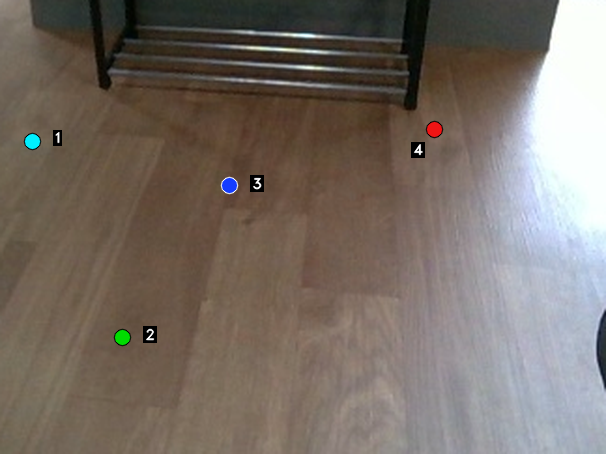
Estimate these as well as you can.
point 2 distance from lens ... 793 millimetres
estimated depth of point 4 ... 1147 millimetres
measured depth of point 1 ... 1079 millimetres
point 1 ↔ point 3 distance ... 320 millimetres
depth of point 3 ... 1008 millimetres
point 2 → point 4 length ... 591 millimetres
